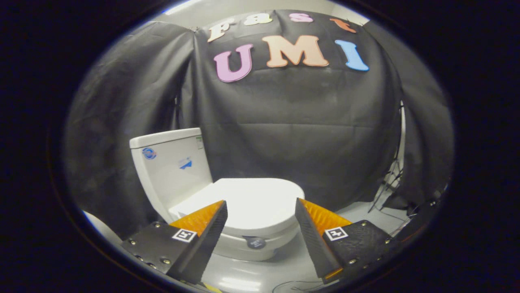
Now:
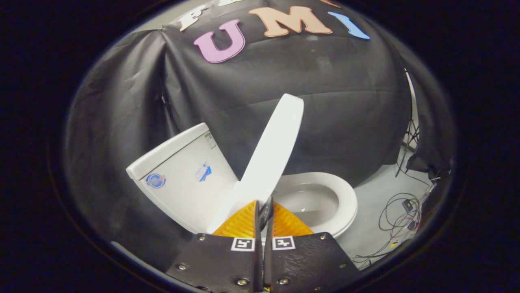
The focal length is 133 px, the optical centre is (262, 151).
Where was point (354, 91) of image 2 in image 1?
[331, 126]
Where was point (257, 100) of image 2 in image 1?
[246, 121]
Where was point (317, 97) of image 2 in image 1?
[295, 127]
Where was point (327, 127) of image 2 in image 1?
[299, 154]
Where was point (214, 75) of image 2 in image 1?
[220, 91]
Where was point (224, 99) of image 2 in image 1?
[221, 114]
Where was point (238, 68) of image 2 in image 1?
[240, 90]
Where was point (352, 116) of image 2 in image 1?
[324, 147]
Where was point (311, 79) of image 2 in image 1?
[295, 112]
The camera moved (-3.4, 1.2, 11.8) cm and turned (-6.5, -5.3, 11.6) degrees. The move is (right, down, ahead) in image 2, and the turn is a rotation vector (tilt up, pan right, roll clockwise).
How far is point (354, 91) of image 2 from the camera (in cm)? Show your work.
In image 1: (331, 126)
Lens distortion: too large to triangulate
Depth by eye ≈ 37.9 cm
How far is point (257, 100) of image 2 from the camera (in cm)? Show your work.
In image 1: (246, 121)
Lens distortion: too large to triangulate
Depth by eye ≈ 50.9 cm
